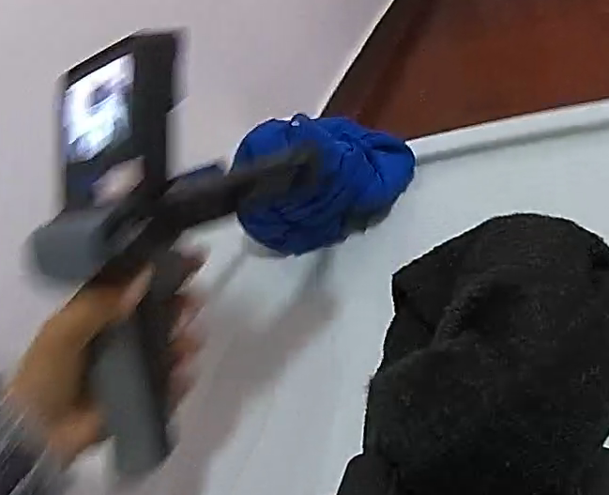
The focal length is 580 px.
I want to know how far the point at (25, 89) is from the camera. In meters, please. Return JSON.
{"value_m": 0.705}

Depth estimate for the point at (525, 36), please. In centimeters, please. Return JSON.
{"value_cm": 133.5}

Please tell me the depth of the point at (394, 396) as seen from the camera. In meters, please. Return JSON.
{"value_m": 0.086}

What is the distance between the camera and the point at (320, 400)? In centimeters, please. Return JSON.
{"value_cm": 32.7}

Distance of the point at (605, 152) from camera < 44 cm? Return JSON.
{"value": true}

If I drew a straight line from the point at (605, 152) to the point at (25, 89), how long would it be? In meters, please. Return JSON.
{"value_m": 0.709}

